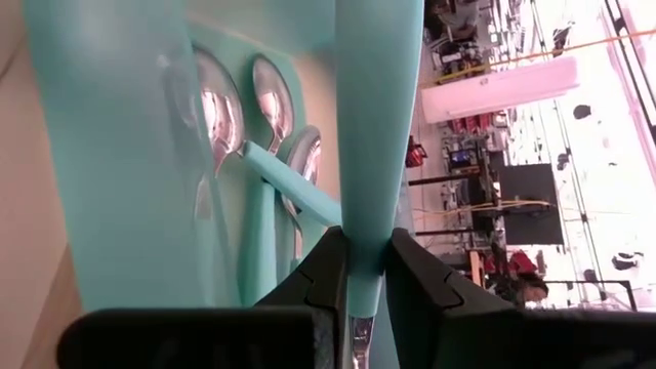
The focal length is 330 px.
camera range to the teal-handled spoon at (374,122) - 0.07 metres
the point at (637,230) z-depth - 4.24 metres
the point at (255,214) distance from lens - 0.17 metres
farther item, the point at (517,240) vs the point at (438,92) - the point at (438,92)
